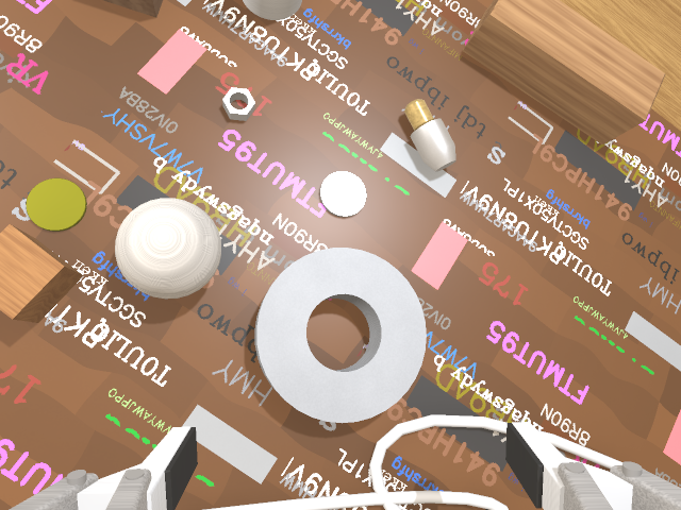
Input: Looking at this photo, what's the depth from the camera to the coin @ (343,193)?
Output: It's about 23.6 cm away.
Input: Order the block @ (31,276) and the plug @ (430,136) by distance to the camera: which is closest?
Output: The block, I think.
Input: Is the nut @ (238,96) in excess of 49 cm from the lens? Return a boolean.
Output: false
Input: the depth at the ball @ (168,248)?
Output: I'd say 17.8 cm.
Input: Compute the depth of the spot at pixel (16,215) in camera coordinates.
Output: Somewhere near 20.6 cm.
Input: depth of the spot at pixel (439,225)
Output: The spot at pixel (439,225) sits about 24.5 cm away.
